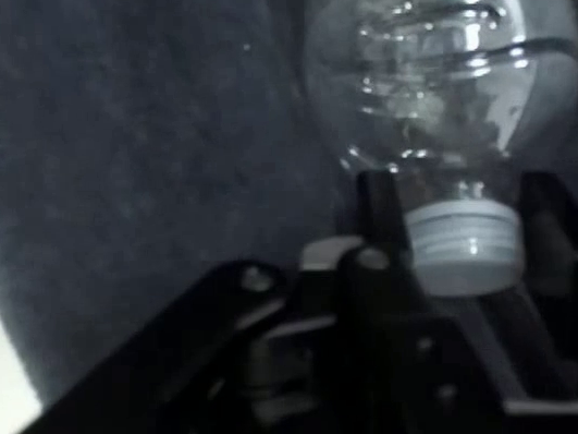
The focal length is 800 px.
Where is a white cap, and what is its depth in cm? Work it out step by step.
Position in the image: (465, 231)
Edges: (460, 200), (473, 296)
Span in pixels = sqrt((473 - 460)**2 + (296 - 200)**2) = 97 px
Real span ~ 1.9 cm
Distance from the camera = focal length * real span / span in pixels = 800 * 1.9 / 97 = 15.7 cm
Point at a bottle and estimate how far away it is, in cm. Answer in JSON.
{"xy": [441, 62], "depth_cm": 16.1}
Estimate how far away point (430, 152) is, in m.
0.163
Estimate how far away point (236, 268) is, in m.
0.120
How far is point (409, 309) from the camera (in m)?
0.107
